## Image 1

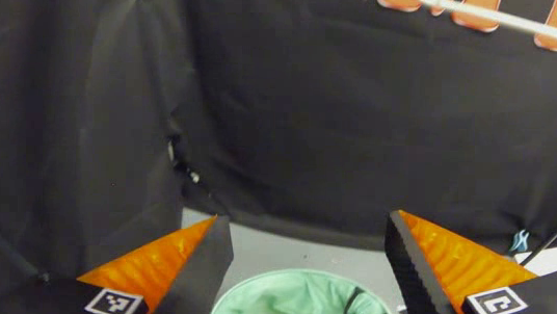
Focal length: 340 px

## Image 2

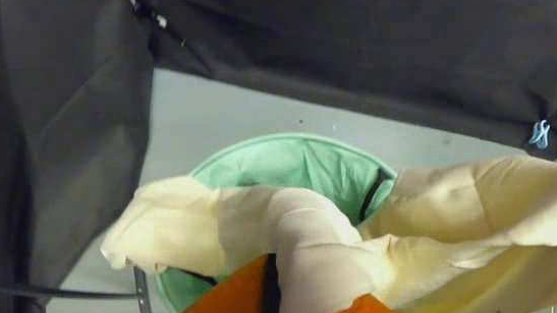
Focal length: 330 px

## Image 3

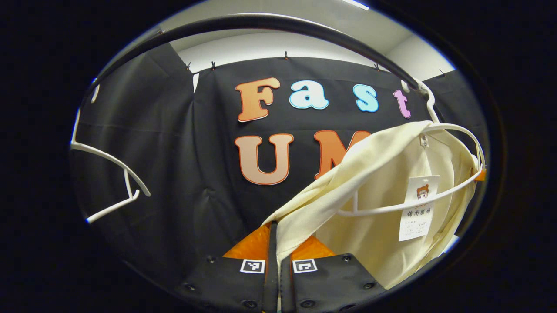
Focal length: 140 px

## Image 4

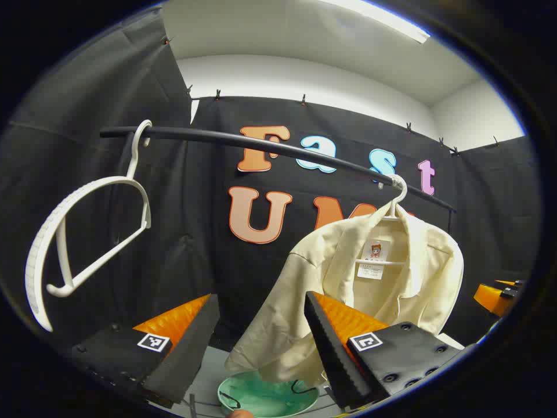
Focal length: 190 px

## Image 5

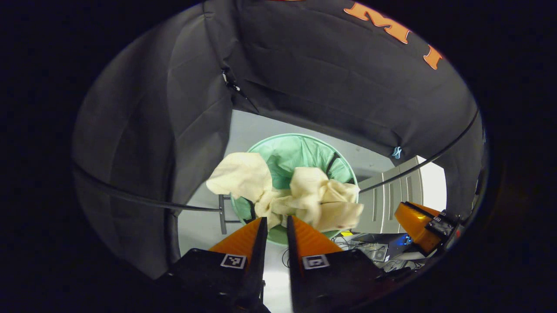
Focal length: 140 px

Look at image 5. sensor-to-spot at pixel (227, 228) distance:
0.663 meters
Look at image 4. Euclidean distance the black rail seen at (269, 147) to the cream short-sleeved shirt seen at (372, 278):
0.338 meters
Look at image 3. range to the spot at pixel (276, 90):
0.838 meters
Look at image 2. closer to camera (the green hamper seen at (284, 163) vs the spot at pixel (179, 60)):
the green hamper seen at (284, 163)
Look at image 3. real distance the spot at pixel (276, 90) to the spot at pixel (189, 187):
0.888 meters
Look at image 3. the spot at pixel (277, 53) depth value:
0.875 meters
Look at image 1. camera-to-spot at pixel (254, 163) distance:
1.212 meters
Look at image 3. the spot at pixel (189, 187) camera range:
0.683 meters
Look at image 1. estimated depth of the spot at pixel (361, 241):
1.376 meters
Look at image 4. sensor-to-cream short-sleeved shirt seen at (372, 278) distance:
0.320 meters
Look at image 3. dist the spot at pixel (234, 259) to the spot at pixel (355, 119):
0.942 meters
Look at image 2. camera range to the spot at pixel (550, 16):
0.567 meters
